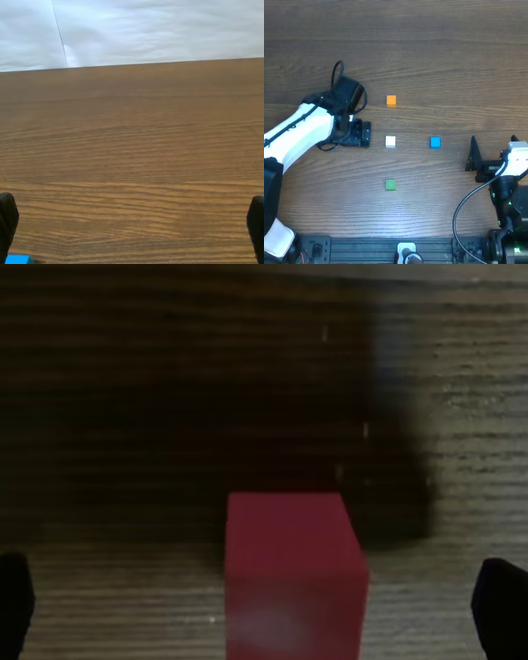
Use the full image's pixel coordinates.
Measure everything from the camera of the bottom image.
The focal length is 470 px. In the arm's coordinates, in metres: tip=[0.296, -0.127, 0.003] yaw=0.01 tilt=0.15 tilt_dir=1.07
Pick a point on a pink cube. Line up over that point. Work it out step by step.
Pink cube: pixel (292, 575)
Where the gripper would land: (248, 585)
Offset right in the image: about 0.007 m
Offset up in the image: about 0.013 m
Image right, in the arm's axes = (cos(yaw), sin(yaw)) = (cos(0.01), sin(0.01)) = (1.000, 0.010)
Image up, in the arm's axes = (-sin(yaw), cos(yaw)) = (-0.010, 1.000)
Move = offset right * image right + offset up * image up = 0.007 * (1.000, 0.010) + 0.013 * (-0.010, 1.000) = (0.007, 0.013) m
Goal = tip + move = (0.296, -0.127) + (0.007, 0.013) = (0.303, -0.114) m
Distance to move = sqrt(0.007^2 + 0.013^2) = 0.015 m
Already lined up (within 0.02 m)? 0.015 < 0.02, so yes
